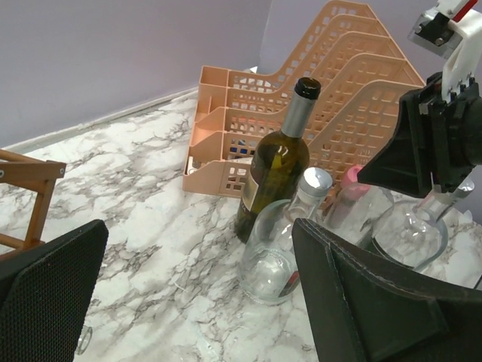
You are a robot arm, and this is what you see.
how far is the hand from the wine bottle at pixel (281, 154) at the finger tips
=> ~28.6 cm
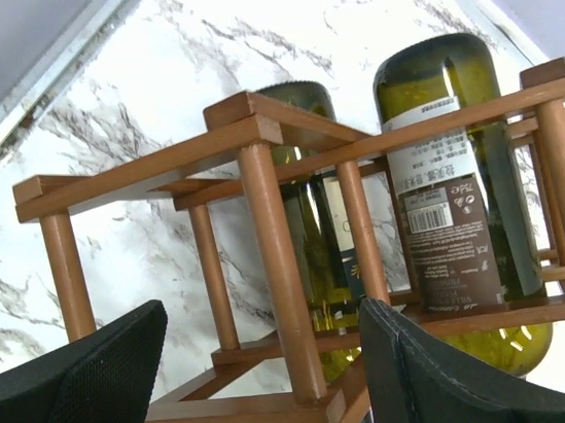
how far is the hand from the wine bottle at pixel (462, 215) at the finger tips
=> ~15.3 cm
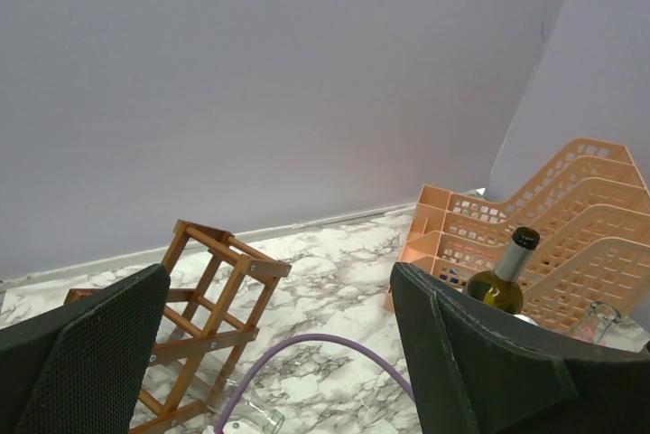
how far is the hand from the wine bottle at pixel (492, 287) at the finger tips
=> ~43.6 cm
